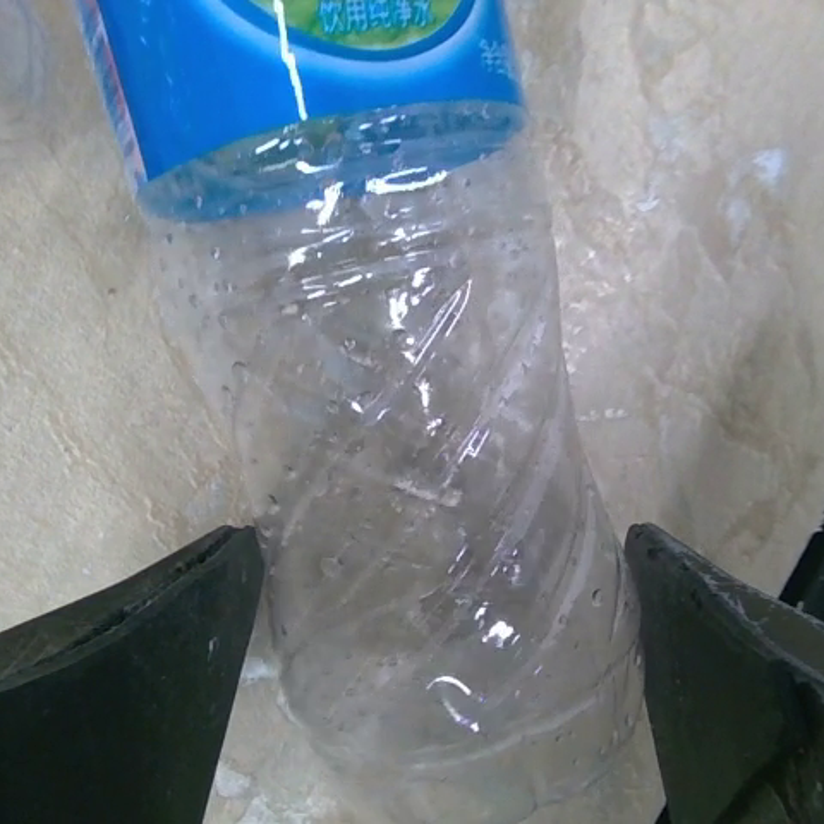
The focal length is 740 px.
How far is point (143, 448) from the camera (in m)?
0.147
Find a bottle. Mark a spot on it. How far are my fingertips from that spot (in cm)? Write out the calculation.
Where the fingertips would meet: pixel (440, 539), depth ≈ 14.8 cm
Bottle: pixel (318, 115), depth ≈ 9.2 cm
Ahead = object depth - fingertip depth = 9.2 - 14.8 = -5.6 cm
Right of the fingertips ≈ -1.3 cm
Down from the fingertips ≈ -6.2 cm
Distance = √(ahead² + right² + down²) = √((-5.6)² + (-1.3)² + (-6.2)²) = 8.5 cm
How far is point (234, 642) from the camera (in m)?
0.132
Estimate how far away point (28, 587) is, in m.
0.144
